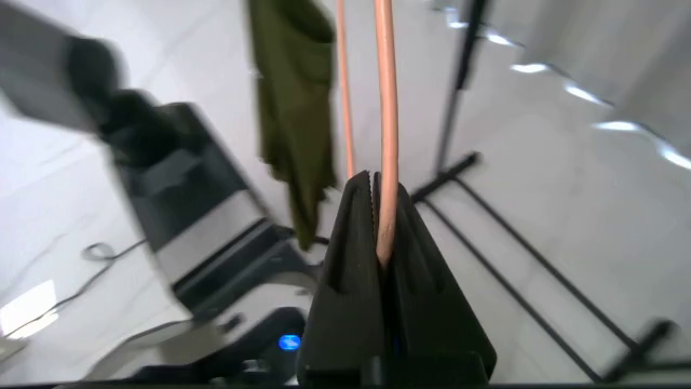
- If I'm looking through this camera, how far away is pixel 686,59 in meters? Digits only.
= 1.03
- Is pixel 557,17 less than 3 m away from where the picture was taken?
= yes
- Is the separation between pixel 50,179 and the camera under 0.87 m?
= no
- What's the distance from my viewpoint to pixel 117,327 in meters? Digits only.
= 1.08
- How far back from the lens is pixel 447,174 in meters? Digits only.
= 1.23
